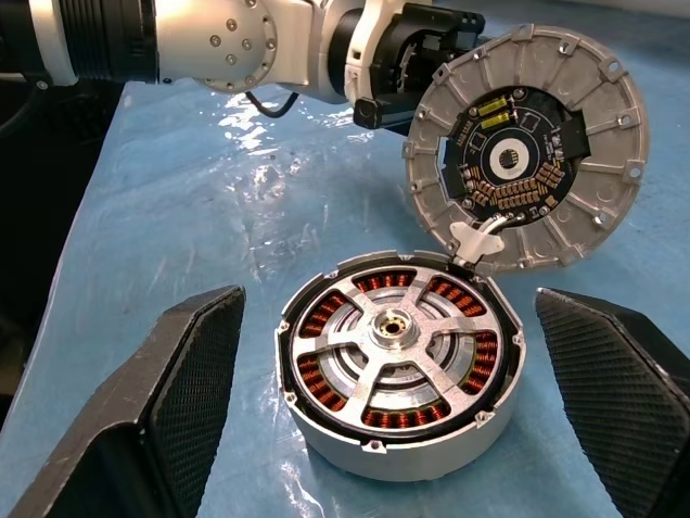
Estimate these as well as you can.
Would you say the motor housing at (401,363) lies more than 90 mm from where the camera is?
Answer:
Yes.
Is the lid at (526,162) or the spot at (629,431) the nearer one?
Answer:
The spot at (629,431).
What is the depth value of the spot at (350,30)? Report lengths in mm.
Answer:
215 mm.
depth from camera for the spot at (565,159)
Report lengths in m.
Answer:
0.144 m.
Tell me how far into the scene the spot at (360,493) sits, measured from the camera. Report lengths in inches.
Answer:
5.9 in.
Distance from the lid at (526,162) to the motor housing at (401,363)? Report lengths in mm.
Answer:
84 mm.
